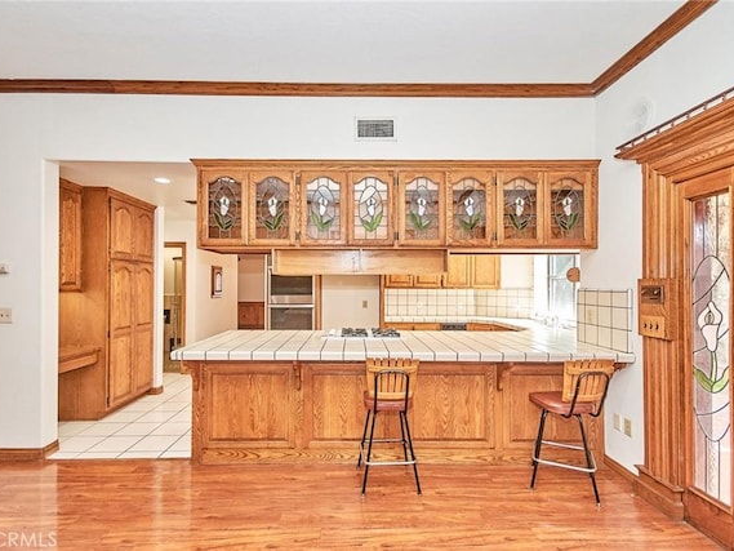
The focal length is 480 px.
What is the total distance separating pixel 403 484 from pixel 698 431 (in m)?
1.72

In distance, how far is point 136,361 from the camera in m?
5.26

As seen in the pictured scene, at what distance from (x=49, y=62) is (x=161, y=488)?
114 inches

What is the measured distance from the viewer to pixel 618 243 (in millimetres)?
3235

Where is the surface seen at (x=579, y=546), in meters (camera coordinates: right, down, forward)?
(1.07, 1.36, 2.39)

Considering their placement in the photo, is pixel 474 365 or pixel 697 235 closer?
pixel 697 235

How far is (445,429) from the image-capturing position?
11.2 feet

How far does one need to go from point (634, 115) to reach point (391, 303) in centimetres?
414

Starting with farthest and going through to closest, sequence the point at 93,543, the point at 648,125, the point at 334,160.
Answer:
the point at 334,160 > the point at 648,125 > the point at 93,543

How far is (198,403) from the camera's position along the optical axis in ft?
11.3

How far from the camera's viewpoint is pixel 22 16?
8.77 ft

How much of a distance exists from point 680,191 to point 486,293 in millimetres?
4005

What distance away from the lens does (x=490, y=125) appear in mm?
3625

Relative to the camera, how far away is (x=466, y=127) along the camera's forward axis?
3624 mm

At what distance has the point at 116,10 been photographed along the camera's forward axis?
2617 millimetres

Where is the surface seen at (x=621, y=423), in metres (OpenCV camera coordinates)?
(1.72, 1.01, 3.22)

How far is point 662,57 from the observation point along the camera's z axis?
281 centimetres

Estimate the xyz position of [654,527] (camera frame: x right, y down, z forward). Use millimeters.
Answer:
(1558, 1362, 2567)

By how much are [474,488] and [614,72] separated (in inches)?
116

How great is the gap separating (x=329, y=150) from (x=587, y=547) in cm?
297

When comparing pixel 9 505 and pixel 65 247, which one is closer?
pixel 9 505

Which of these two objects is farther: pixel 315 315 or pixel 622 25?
pixel 315 315

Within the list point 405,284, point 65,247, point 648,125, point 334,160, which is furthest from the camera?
point 405,284
